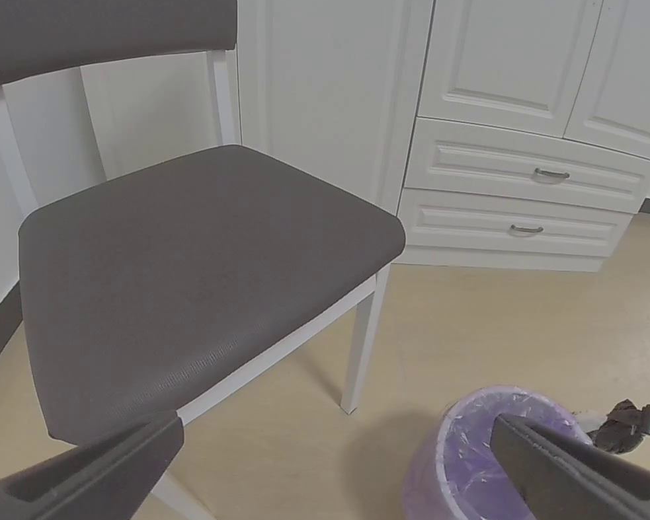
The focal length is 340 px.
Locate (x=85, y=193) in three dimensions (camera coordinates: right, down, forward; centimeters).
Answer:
(-32.9, -8.9, 40.8)

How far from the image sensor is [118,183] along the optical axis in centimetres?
43.3

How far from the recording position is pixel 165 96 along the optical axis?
2.271 feet

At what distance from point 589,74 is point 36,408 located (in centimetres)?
148.2

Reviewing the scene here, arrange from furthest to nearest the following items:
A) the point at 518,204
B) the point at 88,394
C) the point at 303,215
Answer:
the point at 518,204
the point at 303,215
the point at 88,394

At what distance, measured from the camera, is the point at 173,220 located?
0.37 m

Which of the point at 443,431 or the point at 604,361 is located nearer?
the point at 443,431

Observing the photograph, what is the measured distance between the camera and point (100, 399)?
200 millimetres

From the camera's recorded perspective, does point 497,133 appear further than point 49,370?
Yes

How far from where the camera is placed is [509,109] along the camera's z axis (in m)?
0.70

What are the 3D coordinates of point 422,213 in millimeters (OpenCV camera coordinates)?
(261, -124, 895)

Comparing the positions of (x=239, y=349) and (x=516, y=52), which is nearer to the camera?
(x=239, y=349)

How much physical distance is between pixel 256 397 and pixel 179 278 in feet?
1.50

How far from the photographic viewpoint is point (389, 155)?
2.597ft

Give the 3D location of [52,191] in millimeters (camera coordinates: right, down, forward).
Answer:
(-816, -201, 847)

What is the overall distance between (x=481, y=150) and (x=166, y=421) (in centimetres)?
85.7

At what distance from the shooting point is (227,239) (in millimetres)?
345

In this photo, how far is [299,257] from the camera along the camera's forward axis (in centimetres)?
32.9

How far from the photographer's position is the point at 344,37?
24.57 inches

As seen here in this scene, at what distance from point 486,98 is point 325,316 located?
0.65 metres

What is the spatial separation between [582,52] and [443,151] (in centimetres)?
42.3

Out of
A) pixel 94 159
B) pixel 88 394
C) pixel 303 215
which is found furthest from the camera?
pixel 94 159

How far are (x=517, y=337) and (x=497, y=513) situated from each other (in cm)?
52.9
